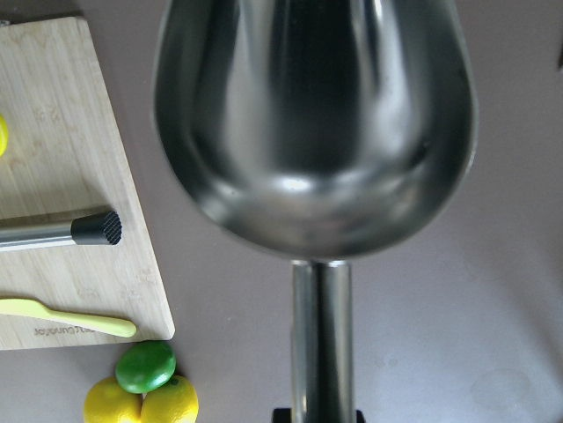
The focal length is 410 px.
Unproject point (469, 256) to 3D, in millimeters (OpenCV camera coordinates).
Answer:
(190, 48, 415)

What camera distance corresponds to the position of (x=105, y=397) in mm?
449

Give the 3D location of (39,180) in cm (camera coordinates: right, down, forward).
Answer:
(-22.5, -2.8, 37.6)

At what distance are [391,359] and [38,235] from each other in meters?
0.395

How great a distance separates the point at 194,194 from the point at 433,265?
1.203 ft

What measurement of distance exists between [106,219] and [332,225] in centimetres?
32.8

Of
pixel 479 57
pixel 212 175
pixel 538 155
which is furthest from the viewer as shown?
pixel 538 155

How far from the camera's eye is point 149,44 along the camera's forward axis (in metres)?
0.341

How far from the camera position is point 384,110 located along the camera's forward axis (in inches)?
3.77

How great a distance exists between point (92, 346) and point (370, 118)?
1.606 feet

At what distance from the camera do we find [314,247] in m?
0.089

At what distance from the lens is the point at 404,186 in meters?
0.098

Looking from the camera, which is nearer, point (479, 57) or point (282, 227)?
point (282, 227)

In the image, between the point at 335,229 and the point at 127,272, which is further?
the point at 127,272

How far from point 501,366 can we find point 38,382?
1.845 ft

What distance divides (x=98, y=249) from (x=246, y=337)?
0.188 m

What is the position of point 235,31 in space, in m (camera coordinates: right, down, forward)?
(-0.012, -0.044, 0.099)

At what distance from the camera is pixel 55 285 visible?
0.423 m

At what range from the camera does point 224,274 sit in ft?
1.417

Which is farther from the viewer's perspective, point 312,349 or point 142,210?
point 142,210

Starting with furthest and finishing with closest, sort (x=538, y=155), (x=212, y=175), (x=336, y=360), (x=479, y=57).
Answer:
(x=538, y=155)
(x=479, y=57)
(x=212, y=175)
(x=336, y=360)

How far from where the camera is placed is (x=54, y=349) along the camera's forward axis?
48.1cm

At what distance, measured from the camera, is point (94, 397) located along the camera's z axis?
17.78 inches
